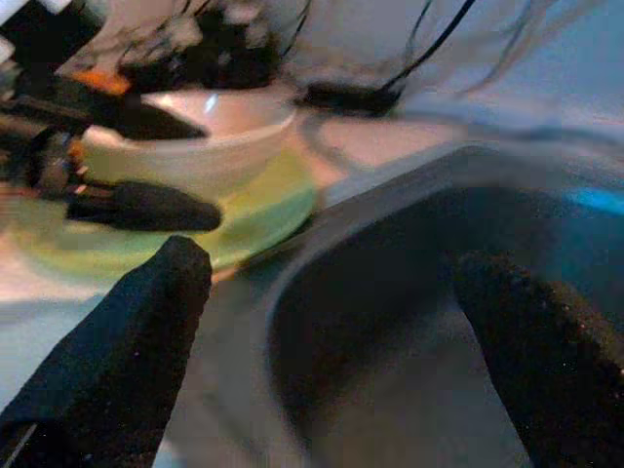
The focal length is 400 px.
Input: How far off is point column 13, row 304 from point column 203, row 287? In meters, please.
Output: The real-world distance between point column 203, row 287 and point column 13, row 304 is approximately 0.186m.
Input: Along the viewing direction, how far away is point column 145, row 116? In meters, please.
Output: The camera sees point column 145, row 116 at a depth of 0.234m.
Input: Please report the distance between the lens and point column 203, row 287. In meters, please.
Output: The z-distance from the camera to point column 203, row 287 is 0.095m.
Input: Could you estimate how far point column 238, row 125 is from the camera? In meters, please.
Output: The camera is separated from point column 238, row 125 by 0.319m.
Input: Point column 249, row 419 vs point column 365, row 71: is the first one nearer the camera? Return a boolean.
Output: true
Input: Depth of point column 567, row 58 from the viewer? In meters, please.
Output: Measured from the camera, point column 567, row 58 is 0.396m away.
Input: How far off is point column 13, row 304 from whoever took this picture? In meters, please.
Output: Measured from the camera, point column 13, row 304 is 0.215m away.
